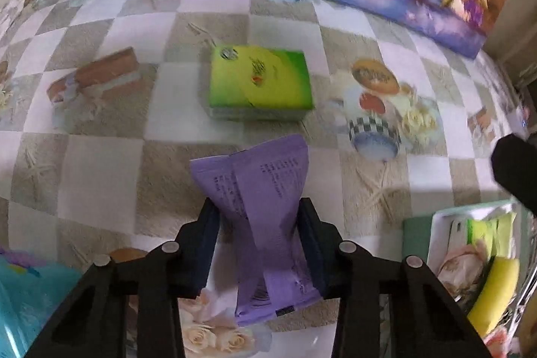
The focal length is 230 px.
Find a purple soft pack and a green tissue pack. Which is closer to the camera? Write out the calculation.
Purple soft pack: pixel (257, 210), depth ≈ 10.4 cm
Green tissue pack: pixel (261, 84), depth ≈ 13.7 cm
Depths: 10.4 < 13.7
Closer: purple soft pack
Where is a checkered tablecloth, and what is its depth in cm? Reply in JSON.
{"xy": [107, 172], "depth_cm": 13.0}
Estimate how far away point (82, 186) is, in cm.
12.4
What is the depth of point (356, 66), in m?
0.185
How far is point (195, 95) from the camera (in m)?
0.155
